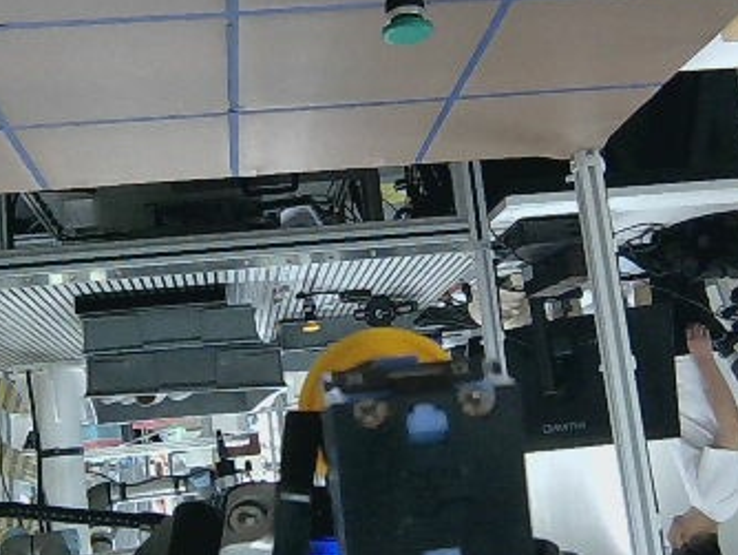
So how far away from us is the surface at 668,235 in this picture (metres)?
approx. 2.454 metres
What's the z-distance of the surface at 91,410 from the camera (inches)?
approx. 86.7 inches
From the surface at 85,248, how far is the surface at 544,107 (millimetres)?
approx. 1021 millimetres
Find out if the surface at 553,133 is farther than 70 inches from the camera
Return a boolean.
false
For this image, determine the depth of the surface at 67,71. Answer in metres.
approx. 0.941 metres
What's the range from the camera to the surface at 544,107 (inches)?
approx. 46.9 inches
